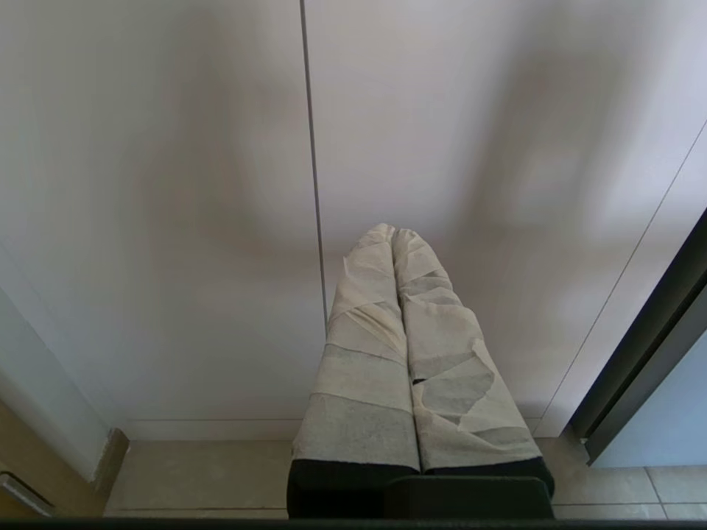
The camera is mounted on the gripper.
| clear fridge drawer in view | No. |
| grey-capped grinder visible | No. |
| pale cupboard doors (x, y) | [172, 185] |
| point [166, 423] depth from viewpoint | 102 centimetres. |
